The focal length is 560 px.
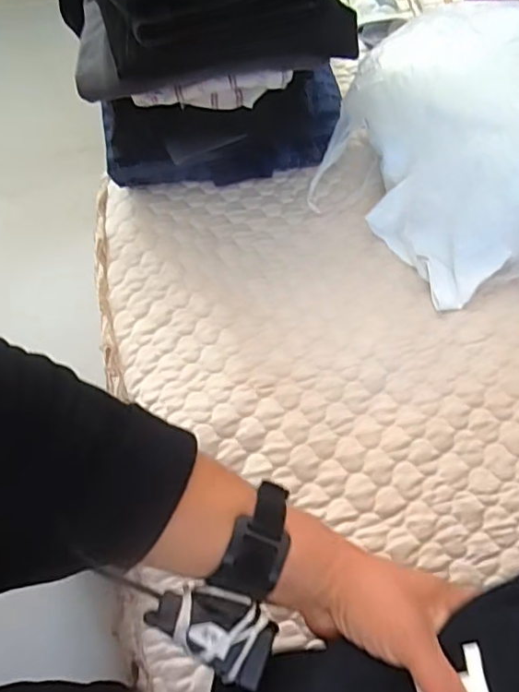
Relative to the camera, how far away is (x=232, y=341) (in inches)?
22.23

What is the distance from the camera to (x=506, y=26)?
494 millimetres

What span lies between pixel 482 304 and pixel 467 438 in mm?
140

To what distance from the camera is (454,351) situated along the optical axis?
0.55 m

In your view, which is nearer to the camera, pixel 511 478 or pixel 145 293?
pixel 511 478

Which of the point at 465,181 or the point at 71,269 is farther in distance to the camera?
the point at 71,269

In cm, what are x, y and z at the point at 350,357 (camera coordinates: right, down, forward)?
(8.9, 0.9, 55.3)

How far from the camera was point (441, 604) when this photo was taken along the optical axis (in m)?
0.35

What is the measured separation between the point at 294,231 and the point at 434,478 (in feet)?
0.96

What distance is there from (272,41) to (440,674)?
0.48 meters

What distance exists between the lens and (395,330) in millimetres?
564

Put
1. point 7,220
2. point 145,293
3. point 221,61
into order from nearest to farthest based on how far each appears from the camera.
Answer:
1. point 221,61
2. point 145,293
3. point 7,220

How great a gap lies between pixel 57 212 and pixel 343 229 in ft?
5.01

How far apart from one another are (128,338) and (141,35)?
11.30 inches

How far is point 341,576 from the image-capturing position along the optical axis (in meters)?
0.34

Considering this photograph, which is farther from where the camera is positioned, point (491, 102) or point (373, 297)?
point (373, 297)

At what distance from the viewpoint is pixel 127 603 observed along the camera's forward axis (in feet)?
1.60

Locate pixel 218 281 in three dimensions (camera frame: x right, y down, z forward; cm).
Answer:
(-4.4, -7.1, 59.8)

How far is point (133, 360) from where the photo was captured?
56.5 centimetres

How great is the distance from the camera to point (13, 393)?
0.36m

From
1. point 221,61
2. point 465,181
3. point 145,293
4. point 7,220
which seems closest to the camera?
point 221,61

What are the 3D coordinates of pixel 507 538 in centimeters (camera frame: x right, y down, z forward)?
(20.5, 15.6, 48.4)

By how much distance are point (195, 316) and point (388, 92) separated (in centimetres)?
30.1
